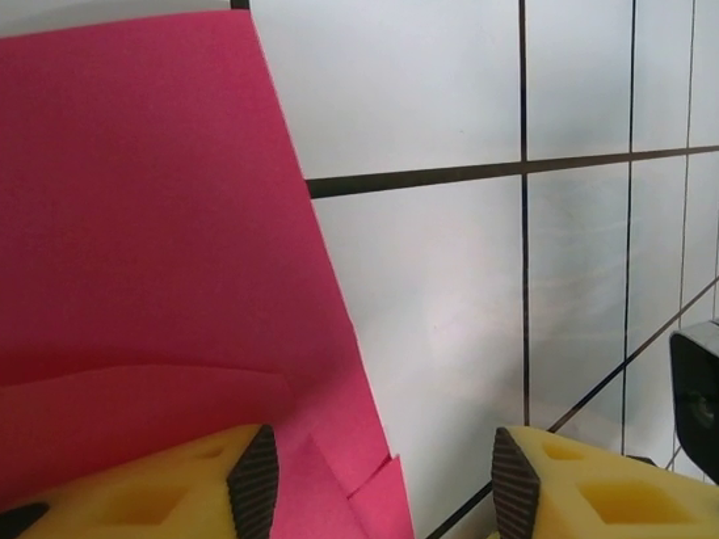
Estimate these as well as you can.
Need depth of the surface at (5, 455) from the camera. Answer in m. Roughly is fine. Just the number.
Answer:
0.07
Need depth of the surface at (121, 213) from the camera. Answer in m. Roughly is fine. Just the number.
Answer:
0.08
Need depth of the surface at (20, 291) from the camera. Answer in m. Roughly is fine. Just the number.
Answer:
0.07
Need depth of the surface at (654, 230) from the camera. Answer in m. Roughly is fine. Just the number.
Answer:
0.26
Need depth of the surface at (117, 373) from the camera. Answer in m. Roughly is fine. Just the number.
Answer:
0.08
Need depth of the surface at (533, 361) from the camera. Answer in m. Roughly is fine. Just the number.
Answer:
0.18
